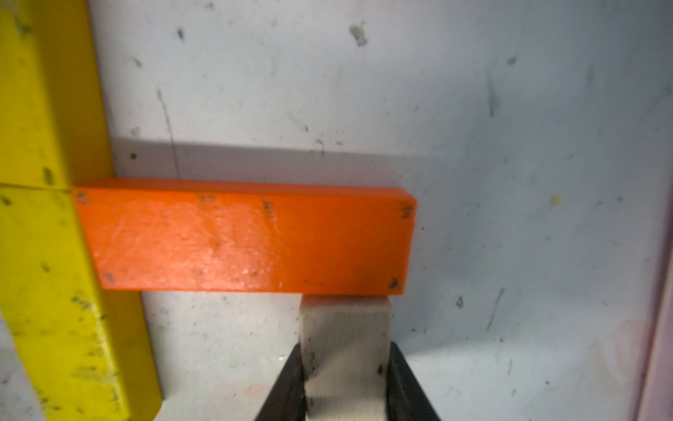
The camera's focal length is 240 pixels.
Operator: sideways + vertical offset from gripper axis to the tan plank @ <346, 328>
Tell me briefly.
Robot: About 0.002m to the right and 0.027m up.
